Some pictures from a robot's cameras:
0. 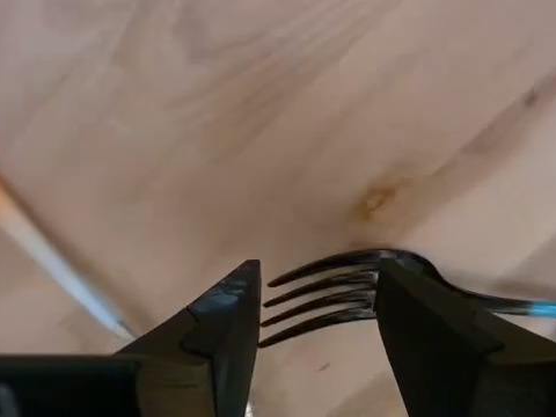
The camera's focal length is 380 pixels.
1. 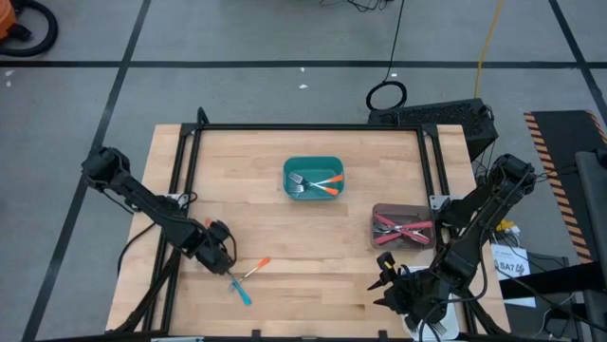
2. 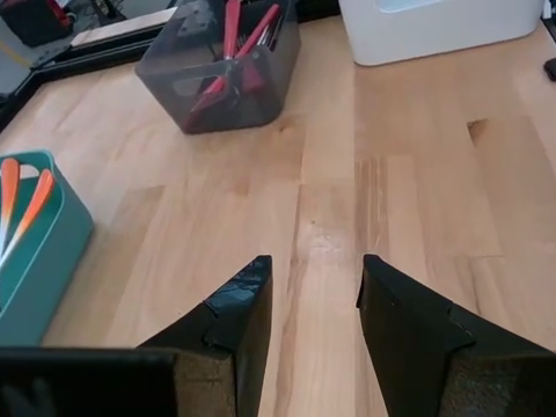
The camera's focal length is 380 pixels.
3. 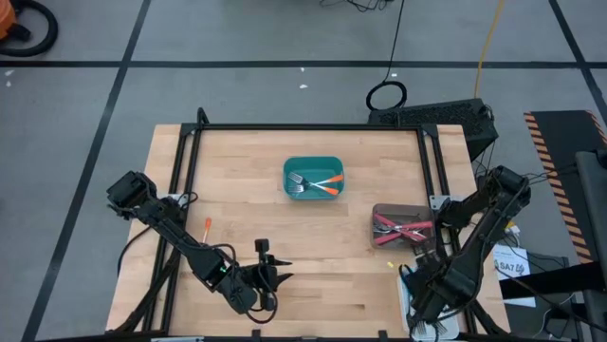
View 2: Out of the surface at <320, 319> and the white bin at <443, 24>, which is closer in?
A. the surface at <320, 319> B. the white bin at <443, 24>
A
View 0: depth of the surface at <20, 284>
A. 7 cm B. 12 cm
B
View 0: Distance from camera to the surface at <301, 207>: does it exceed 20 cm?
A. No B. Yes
A
